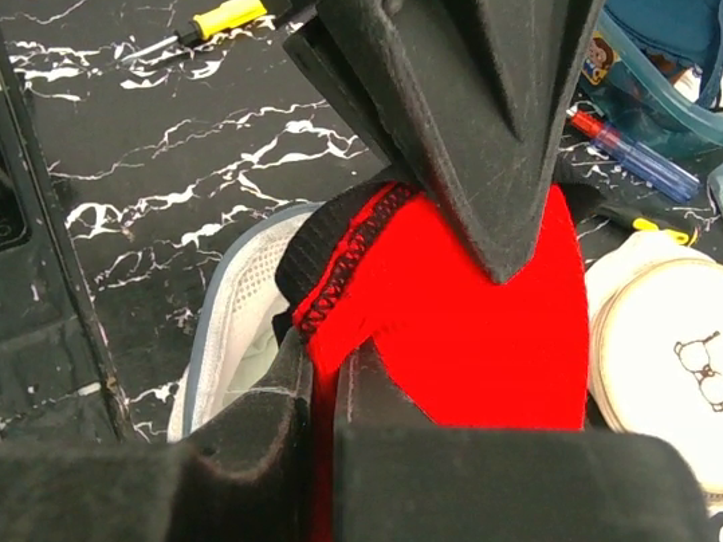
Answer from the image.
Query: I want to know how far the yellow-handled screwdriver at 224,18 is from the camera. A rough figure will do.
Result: Looks like 468 mm.
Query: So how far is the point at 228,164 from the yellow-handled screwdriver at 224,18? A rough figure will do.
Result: It comes to 127 mm.
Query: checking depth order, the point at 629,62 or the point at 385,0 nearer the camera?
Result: Looks like the point at 385,0.
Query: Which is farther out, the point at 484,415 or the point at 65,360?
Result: The point at 65,360 is further away.
